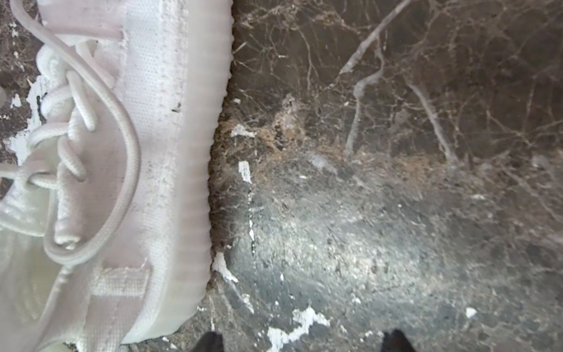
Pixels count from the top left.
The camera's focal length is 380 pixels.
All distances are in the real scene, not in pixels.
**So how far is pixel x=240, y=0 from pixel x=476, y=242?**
Approx. 5.8 inches

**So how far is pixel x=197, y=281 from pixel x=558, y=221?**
Approx. 6.6 inches

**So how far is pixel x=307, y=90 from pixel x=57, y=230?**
Approx. 4.5 inches

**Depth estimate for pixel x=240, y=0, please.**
Approx. 6.9 inches

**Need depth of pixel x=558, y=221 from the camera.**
Approx. 5.8 inches

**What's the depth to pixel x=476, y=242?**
Approx. 6.4 inches

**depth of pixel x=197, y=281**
Approx. 8.1 inches

